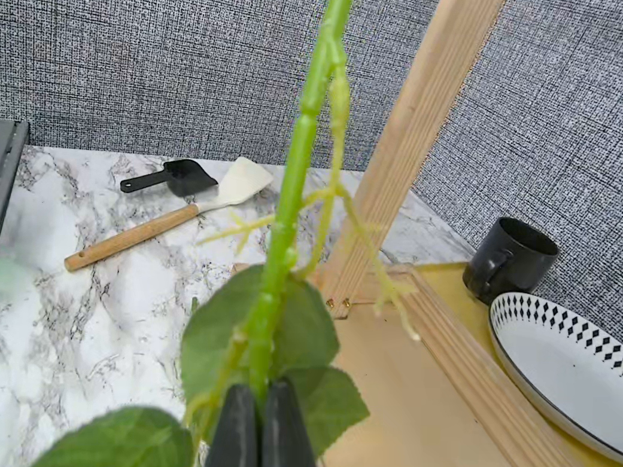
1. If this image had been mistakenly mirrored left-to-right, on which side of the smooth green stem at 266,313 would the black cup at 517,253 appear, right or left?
left
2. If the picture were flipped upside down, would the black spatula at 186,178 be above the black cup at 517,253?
no
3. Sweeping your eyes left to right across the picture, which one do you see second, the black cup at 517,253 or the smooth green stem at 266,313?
the black cup
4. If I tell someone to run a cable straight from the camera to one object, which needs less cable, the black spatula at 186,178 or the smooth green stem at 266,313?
the smooth green stem
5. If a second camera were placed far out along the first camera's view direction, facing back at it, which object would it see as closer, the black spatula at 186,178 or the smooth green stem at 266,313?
the black spatula
